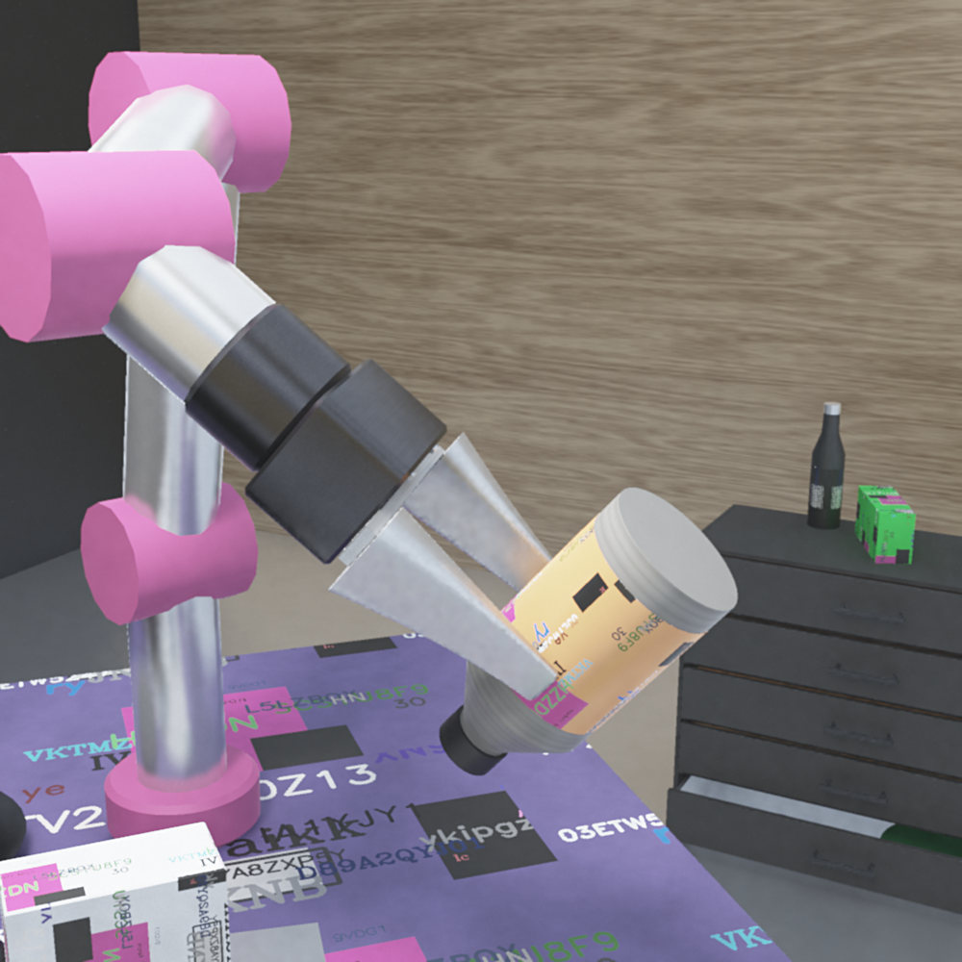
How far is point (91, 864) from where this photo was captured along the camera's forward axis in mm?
524

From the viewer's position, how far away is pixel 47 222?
0.523 meters

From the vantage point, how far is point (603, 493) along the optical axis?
3742mm

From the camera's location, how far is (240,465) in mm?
4305

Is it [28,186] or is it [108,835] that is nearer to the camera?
[28,186]

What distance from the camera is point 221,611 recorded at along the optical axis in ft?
12.003

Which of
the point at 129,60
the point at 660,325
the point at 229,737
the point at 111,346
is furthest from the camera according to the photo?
the point at 111,346

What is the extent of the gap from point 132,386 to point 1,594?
10.494 ft

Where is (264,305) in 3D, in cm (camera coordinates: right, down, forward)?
(-8.9, -7.2, 56.7)

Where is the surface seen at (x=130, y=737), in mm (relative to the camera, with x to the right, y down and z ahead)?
(-259, 190, 1018)

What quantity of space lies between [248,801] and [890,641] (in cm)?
166.8

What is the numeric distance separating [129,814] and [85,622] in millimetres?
2840

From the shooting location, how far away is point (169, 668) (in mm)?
844

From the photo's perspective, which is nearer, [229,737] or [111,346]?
[229,737]

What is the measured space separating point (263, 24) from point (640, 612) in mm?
3671

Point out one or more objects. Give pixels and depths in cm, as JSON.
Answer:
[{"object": "bottle", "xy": [595, 630], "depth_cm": 54.8}]

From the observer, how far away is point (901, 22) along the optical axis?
3.112m

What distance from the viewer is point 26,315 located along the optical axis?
551 millimetres
